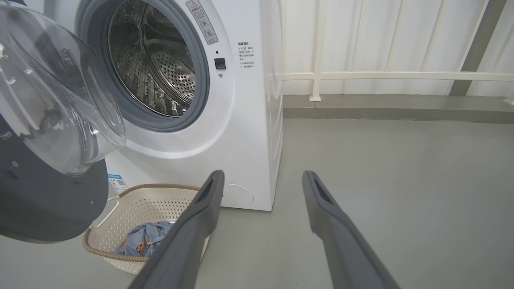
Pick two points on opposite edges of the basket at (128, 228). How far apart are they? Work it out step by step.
True size: about 22.9 cm
Edge pixels: (106, 259), (161, 184)
Size in pixels = sqrt((161 - 106)^2 + (259 - 184)^2) = 93 px
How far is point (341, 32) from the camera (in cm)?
105.6
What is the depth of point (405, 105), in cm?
107.9
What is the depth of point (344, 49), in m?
1.094
